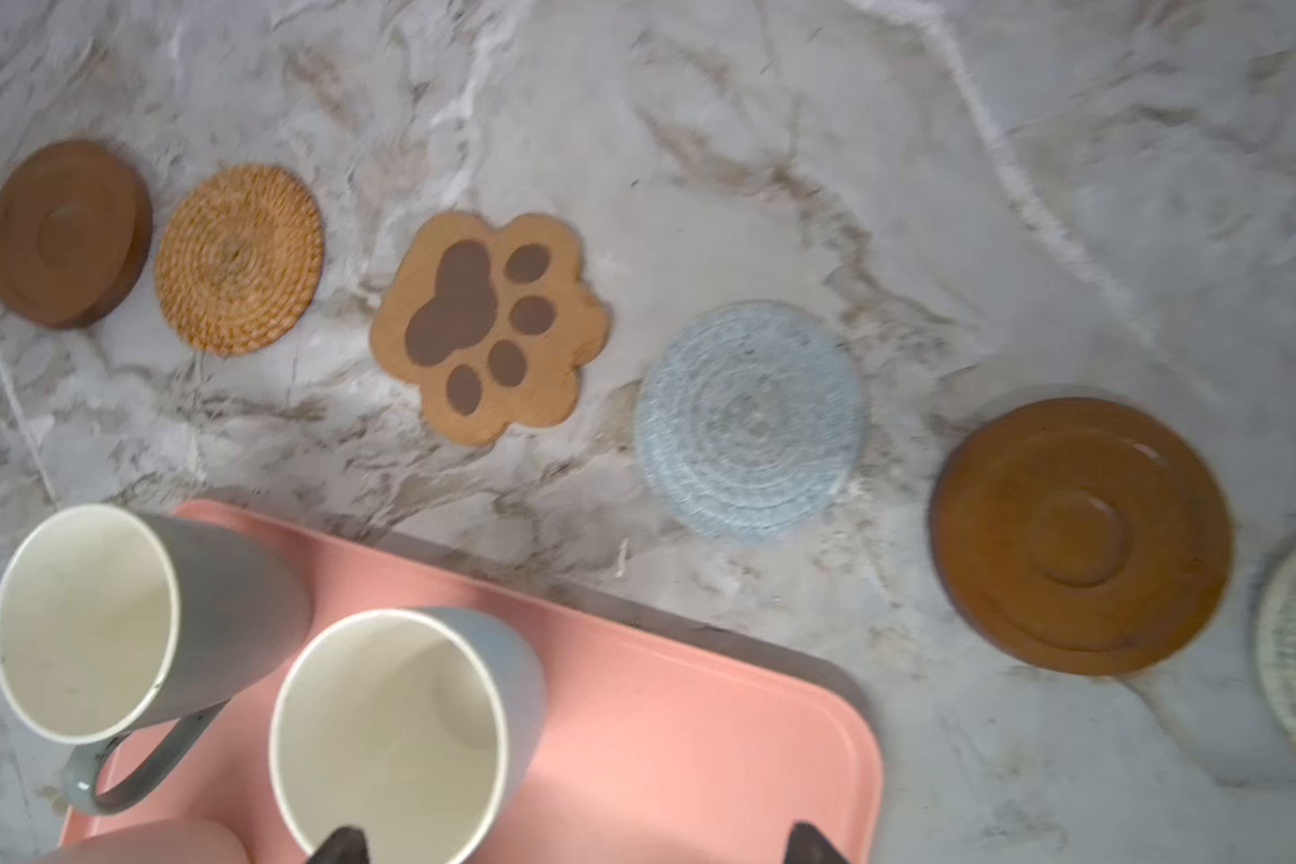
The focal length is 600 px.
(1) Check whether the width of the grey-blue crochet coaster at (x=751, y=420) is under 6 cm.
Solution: no
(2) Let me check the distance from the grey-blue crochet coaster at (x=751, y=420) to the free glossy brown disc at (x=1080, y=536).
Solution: 14.2 cm
